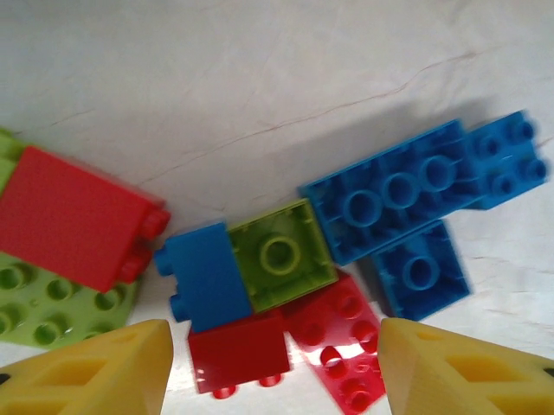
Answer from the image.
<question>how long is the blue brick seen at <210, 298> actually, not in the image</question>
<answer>31 millimetres.</answer>
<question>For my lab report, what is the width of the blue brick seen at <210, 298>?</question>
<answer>20 millimetres.</answer>
